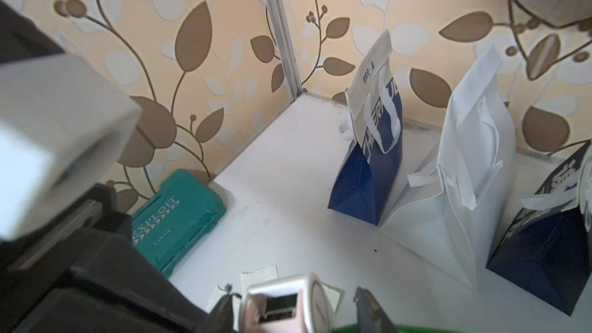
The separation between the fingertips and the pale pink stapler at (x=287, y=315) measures 7 millimeters.
